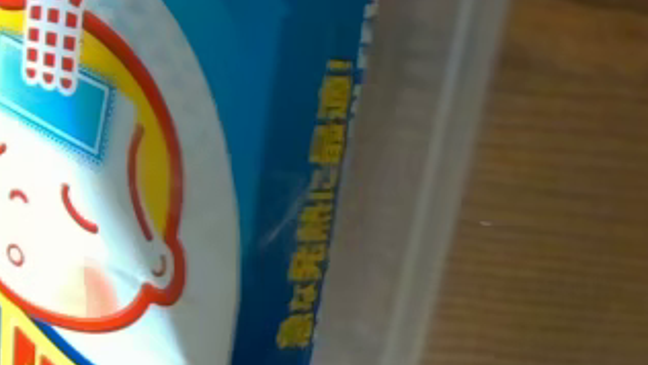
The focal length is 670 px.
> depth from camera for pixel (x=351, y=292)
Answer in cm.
Somewhere near 19.8 centimeters.
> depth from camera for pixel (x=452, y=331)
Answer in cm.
Somewhere near 20.9 centimeters.
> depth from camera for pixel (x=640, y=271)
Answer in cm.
Somewhere near 21.7 centimeters.
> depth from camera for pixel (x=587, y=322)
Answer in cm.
Somewhere near 21.9 centimeters.
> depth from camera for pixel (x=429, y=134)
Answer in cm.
Somewhere near 18.9 centimeters.
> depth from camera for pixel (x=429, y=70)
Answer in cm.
Somewhere near 18.4 centimeters.
